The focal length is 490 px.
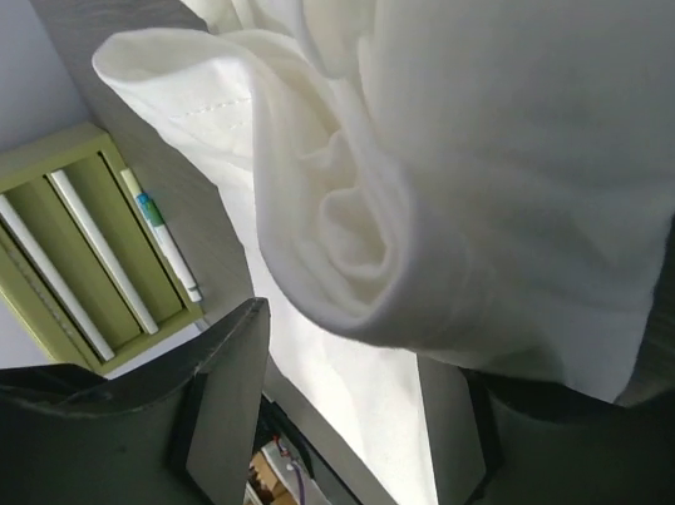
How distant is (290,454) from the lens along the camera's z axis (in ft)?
2.072

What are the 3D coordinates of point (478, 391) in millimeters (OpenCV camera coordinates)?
(24, 23, 82)

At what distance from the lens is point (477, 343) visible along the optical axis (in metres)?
0.094

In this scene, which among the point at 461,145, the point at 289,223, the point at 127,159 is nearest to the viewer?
the point at 461,145

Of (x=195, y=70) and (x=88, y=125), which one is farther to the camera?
(x=88, y=125)

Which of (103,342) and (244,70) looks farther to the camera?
(103,342)

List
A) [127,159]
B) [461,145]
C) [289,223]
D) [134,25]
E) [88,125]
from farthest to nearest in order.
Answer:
[88,125] > [127,159] > [134,25] > [289,223] > [461,145]

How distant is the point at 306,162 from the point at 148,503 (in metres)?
0.078

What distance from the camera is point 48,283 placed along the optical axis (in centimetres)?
57.2

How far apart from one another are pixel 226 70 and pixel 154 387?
78mm

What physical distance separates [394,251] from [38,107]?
0.698m

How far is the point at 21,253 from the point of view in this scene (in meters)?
0.545

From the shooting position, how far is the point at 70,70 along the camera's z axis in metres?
0.555

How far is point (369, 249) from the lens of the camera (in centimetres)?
9.9

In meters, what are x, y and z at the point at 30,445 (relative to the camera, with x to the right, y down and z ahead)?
(-0.028, 0.018, 0.046)

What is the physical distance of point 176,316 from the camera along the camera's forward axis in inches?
26.72

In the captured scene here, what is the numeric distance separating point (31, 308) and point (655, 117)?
63.7 centimetres

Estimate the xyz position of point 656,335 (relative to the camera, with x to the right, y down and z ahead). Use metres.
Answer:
(0.061, 0.016, 0.091)

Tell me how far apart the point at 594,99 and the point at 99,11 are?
33.2 cm

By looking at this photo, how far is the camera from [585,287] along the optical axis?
8.8 centimetres

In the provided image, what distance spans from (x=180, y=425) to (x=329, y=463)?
44.4 centimetres

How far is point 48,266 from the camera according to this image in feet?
1.849

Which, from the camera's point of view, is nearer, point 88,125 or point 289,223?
point 289,223
